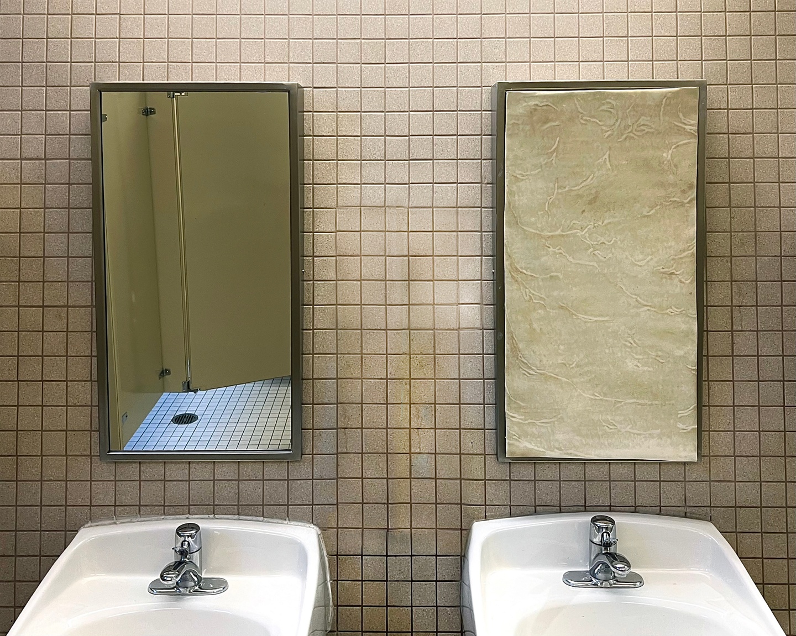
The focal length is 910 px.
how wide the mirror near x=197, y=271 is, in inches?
My estimate is 16.0 inches.

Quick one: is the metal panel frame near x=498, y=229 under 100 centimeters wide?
Yes

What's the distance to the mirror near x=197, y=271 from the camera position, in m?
1.843 meters.

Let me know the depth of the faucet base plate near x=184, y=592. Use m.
It's 1.770 meters away.

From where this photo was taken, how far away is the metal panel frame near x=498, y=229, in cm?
I'd say 182.9 centimeters.

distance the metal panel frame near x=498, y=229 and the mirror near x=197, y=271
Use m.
0.615 meters

